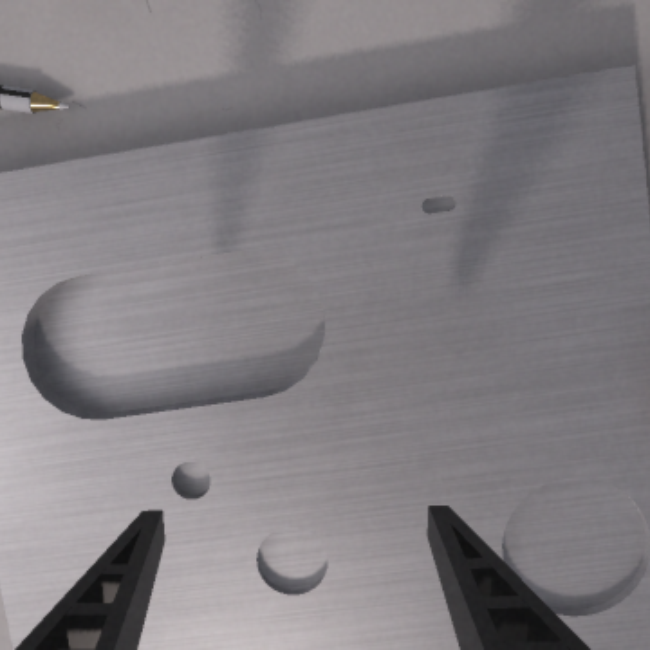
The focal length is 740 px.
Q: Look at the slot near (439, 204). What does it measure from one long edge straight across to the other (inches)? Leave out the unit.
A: 0.2
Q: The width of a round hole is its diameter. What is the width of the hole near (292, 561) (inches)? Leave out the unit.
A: 0.9
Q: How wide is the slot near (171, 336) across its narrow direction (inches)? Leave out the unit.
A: 1.8
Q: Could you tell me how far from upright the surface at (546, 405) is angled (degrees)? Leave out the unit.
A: 90
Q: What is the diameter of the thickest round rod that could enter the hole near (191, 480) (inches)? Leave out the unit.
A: 0.5
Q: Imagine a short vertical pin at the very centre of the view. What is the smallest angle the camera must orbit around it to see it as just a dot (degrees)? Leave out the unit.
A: 7
